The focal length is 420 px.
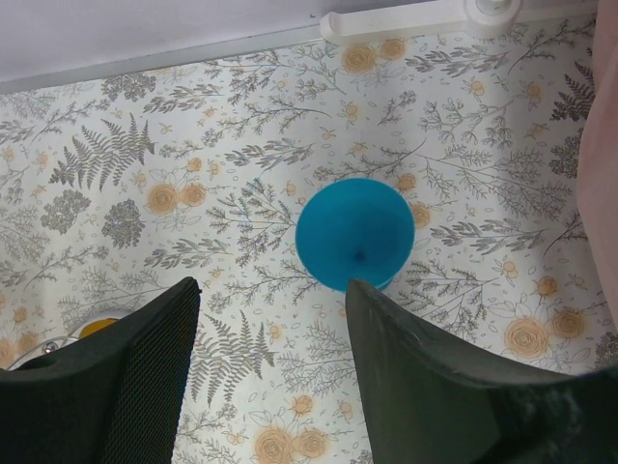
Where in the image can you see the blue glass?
(354, 232)

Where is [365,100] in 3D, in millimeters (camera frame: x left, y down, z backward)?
(-65, -154, -496)

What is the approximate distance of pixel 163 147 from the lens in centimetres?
52.0

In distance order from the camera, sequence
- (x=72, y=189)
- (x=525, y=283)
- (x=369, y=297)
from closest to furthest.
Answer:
(x=369, y=297) → (x=525, y=283) → (x=72, y=189)

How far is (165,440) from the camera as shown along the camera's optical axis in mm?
105

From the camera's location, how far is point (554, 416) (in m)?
0.046

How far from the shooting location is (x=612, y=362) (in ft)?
1.363

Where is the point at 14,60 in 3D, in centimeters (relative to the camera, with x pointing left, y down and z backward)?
(41.0, -23.9, -54.5)

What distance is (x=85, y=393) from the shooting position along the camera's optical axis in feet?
0.199

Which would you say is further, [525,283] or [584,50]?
[584,50]

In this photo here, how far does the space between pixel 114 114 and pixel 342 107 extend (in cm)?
30.2

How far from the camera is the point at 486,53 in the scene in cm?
48.8

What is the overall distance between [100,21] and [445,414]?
585 mm

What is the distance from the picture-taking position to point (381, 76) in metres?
0.499

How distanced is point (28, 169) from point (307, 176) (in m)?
0.388

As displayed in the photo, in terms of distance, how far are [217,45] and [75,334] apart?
1.340 feet

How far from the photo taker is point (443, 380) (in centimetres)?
6.7

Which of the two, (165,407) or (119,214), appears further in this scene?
(119,214)
